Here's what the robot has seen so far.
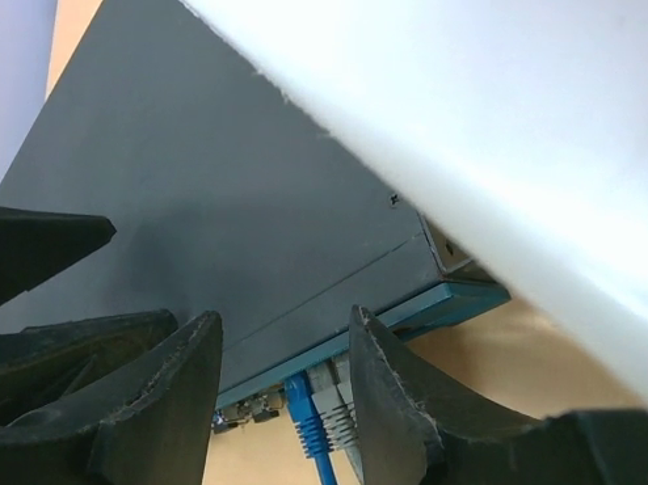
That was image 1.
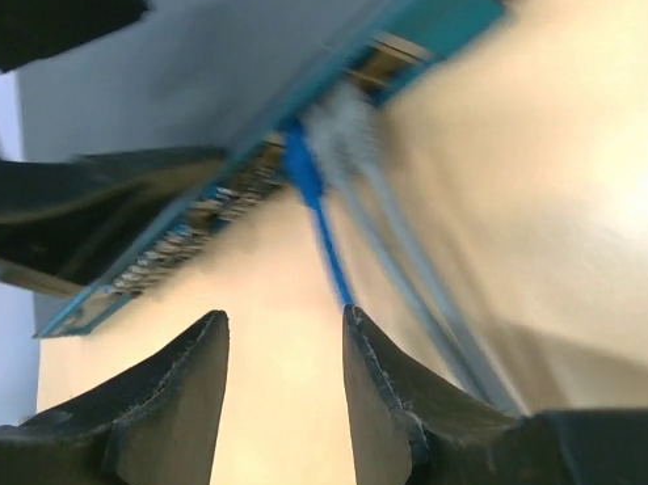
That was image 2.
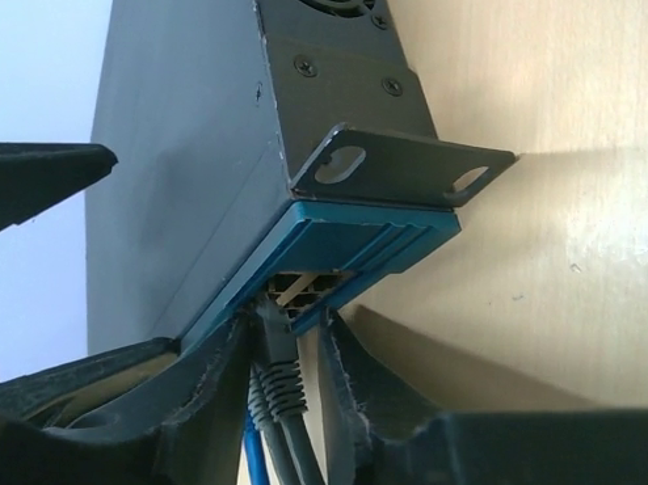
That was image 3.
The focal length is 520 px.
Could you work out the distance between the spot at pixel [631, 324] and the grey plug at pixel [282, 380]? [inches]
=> Approximately 3.2 inches
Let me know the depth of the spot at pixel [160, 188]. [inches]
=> Approximately 8.2 inches
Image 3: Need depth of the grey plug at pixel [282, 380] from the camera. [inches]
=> Approximately 5.4 inches
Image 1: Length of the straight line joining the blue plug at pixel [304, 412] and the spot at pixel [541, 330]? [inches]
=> Approximately 3.5 inches
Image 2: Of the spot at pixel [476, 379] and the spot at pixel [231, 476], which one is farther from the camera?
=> The spot at pixel [231, 476]
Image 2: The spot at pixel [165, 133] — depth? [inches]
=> Approximately 10.2 inches
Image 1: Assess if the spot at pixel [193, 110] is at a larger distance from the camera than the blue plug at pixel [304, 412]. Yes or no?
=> Yes
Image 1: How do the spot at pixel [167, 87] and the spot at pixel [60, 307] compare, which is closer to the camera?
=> The spot at pixel [167, 87]
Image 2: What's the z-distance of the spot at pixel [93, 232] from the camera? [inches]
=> Approximately 7.6 inches
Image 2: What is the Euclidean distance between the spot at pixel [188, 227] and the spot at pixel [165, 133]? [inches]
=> Approximately 1.9 inches
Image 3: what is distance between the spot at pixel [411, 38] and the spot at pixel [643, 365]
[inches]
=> Approximately 3.9 inches
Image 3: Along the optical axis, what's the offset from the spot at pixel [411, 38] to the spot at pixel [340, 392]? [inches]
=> Approximately -2.2 inches
